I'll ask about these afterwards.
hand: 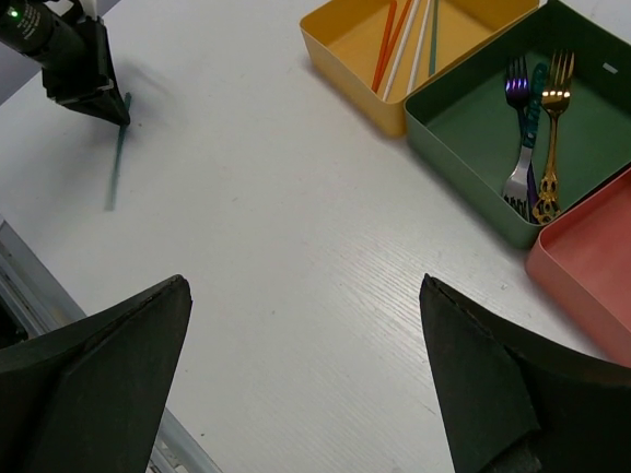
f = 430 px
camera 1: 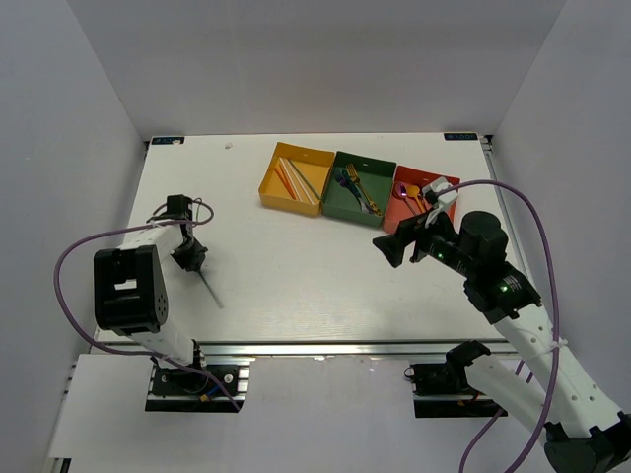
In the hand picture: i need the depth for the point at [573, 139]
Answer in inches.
About 17.0 inches.

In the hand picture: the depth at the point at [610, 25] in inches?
About 18.9 inches.

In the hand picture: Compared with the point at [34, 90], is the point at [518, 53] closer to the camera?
Yes.

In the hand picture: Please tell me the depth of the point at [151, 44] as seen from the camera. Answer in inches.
About 25.5 inches.

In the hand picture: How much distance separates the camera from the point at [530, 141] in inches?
About 16.9 inches.

